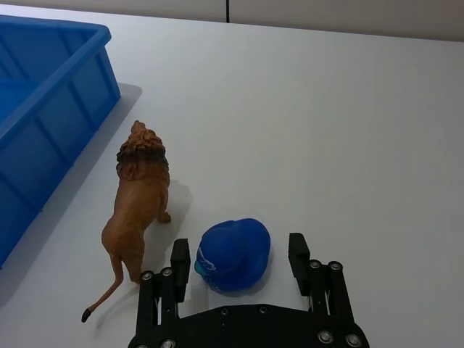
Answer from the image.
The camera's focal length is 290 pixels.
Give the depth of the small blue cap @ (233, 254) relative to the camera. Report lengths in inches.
The depth is 6.8in.

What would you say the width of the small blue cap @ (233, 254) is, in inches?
That'd be about 1.8in.

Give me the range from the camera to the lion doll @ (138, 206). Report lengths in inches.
6.9in, roughly.

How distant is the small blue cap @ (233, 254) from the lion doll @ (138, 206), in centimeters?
They're about 6.5cm apart.

